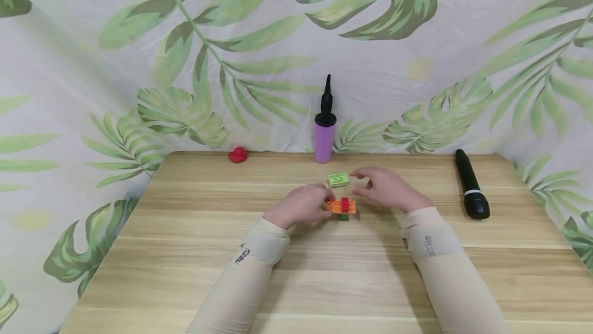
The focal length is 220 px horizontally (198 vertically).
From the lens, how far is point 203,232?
0.518 meters

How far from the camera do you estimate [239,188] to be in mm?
574

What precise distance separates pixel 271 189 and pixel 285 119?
0.201 metres

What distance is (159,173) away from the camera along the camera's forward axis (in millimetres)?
624

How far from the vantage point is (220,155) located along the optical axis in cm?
66.8

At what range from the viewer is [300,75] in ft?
1.498

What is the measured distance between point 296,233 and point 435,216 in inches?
11.21

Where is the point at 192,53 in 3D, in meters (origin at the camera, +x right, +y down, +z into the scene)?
(-0.190, -0.210, 0.373)

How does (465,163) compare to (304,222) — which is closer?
(304,222)

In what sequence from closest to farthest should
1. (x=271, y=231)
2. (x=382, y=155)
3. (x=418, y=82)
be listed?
(x=271, y=231)
(x=418, y=82)
(x=382, y=155)

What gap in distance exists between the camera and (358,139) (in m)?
0.614

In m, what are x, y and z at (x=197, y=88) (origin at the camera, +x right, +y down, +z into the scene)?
(-0.212, -0.169, 0.435)

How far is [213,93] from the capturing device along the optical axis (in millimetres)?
454

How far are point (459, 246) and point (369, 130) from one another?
0.337 metres

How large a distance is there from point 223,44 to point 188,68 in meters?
0.082

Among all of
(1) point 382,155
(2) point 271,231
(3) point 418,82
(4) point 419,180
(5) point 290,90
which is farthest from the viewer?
(1) point 382,155

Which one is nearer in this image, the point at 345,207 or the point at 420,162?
the point at 345,207

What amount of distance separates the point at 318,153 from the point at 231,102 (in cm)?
26.5

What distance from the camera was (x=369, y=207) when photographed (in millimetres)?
556

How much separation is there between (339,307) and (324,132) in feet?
1.339

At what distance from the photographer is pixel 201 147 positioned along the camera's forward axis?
671 mm

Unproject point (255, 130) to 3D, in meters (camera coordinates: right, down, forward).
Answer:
(-0.133, -0.106, 0.578)

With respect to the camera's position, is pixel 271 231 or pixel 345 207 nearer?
pixel 271 231
